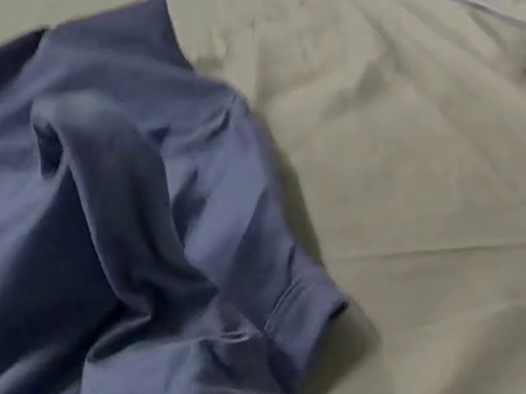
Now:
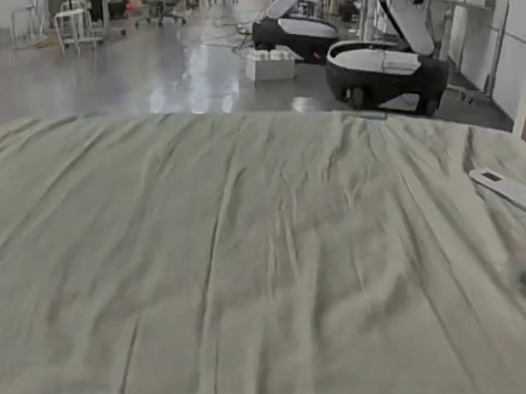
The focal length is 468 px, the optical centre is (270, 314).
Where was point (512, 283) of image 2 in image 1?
[514, 74]
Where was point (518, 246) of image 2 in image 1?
[510, 46]
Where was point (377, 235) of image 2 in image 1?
[332, 30]
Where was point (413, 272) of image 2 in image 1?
[387, 60]
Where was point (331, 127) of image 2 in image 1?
out of view
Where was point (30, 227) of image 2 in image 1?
out of view
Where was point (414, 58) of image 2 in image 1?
out of view
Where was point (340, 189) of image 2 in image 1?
out of view
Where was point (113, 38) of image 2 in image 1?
out of view
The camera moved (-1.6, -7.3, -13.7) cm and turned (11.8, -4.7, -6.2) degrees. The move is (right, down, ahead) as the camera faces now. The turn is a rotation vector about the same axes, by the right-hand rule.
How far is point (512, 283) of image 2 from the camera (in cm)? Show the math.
Same point in image 1: (514, 74)
Lens distortion: too large to triangulate
Depth ≈ 48.5 cm
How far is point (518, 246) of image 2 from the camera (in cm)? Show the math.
Same point in image 1: (510, 46)
Lens distortion: too large to triangulate
Depth ≈ 54.2 cm
